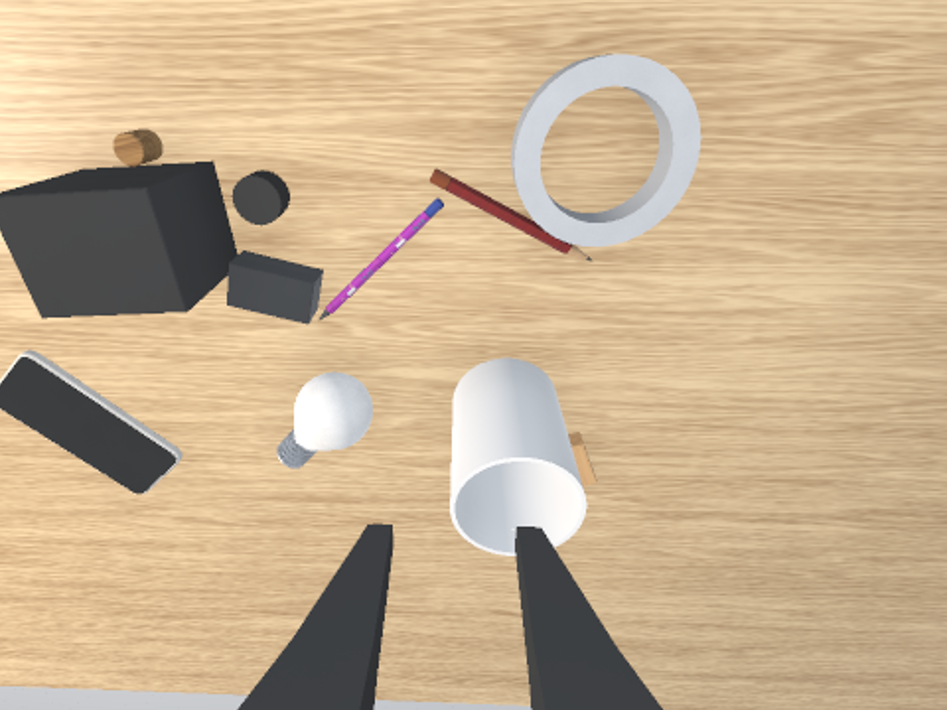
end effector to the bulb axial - 186 mm
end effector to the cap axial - 220 mm
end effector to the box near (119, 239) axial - 159 mm
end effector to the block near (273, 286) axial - 213 mm
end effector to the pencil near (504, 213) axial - 230 mm
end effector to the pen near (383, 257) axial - 233 mm
